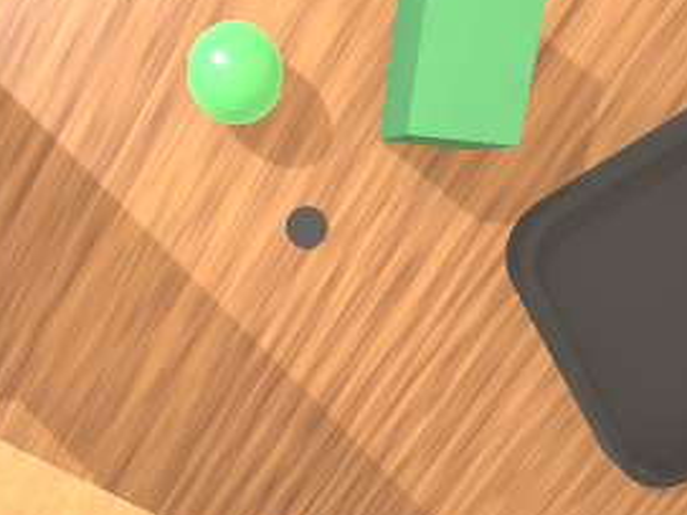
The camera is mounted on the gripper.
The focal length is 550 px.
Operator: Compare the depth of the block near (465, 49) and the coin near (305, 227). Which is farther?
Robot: coin
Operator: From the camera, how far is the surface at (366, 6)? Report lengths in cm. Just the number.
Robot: 23.5
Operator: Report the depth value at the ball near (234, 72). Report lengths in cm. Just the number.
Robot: 19.6
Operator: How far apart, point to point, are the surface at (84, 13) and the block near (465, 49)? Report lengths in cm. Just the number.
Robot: 14.8
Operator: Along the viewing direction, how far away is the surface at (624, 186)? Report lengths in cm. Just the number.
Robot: 26.0
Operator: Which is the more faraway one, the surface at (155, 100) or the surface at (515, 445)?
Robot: surface at (515, 445)
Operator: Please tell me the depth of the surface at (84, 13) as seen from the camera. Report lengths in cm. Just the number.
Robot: 21.9
